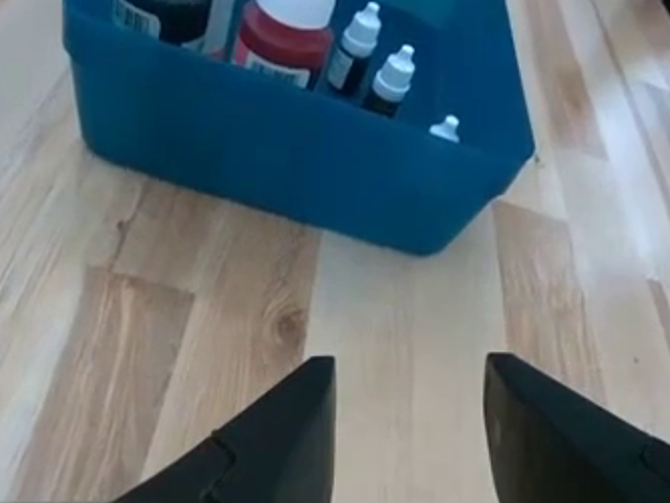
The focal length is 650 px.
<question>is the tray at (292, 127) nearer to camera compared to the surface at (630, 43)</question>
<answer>yes</answer>
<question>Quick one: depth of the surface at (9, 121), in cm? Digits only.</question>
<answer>27.9</answer>
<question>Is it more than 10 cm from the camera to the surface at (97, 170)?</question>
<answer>yes</answer>
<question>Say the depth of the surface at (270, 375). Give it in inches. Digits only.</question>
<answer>9.3</answer>
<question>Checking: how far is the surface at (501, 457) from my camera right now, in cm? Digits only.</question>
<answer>9.2</answer>
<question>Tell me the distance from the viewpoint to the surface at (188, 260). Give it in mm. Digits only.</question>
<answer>259</answer>
